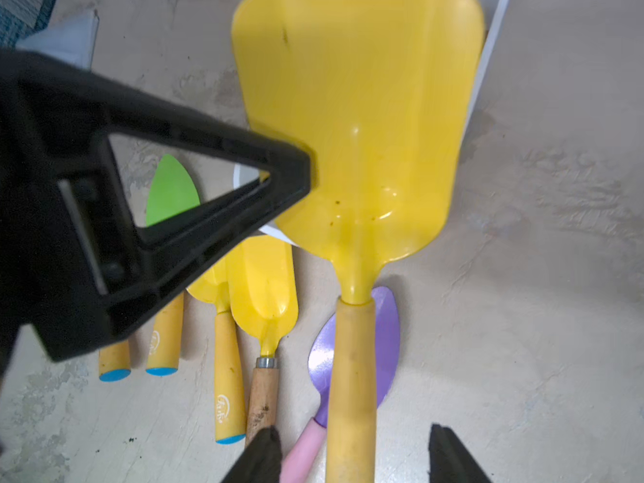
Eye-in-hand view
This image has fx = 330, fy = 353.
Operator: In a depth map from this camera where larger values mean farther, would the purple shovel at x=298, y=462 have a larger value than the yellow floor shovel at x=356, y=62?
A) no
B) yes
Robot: B
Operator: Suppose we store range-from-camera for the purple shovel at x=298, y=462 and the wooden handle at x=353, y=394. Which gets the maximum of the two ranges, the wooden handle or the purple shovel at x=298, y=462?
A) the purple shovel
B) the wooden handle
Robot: A
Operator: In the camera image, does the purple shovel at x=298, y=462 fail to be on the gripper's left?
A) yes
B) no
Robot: B
